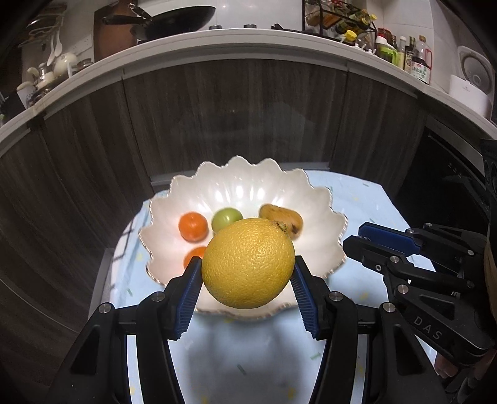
**Question:** Picture-wise, does getting the yellow lemon to the white scalloped bowl at (242, 185) require moving it down or up?
**Answer:** Up.

**Question:** Robot gripper fingers open to 10 centimeters: is the yellow lemon too wide to fit between them? Write 1 for yes and 0 for no.
**Answer:** 0

**Question:** If the yellow lemon stays put, does the white scalloped bowl at (242, 185) need a nudge closer to the camera or farther from the camera to meet it?
**Answer:** Closer.

